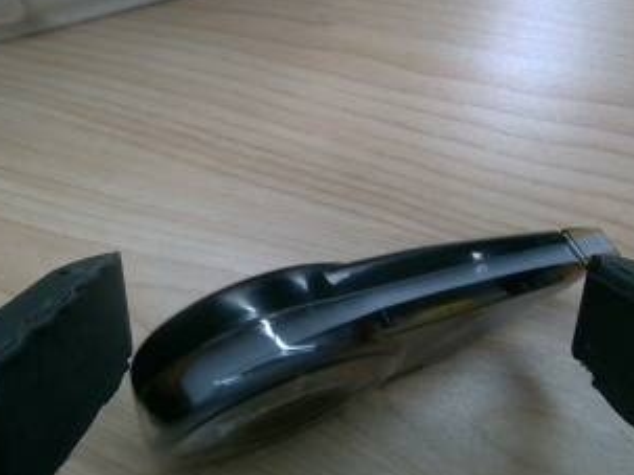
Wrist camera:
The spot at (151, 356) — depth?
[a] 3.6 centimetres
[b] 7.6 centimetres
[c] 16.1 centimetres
[b]
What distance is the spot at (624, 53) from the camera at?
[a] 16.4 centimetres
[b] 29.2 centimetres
[a]
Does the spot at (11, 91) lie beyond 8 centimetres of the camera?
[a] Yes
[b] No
[a]
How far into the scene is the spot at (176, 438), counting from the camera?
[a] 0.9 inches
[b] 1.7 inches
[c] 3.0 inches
[c]
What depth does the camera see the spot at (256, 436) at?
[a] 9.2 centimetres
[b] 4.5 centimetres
[a]
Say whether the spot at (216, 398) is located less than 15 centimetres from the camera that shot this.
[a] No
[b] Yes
[b]
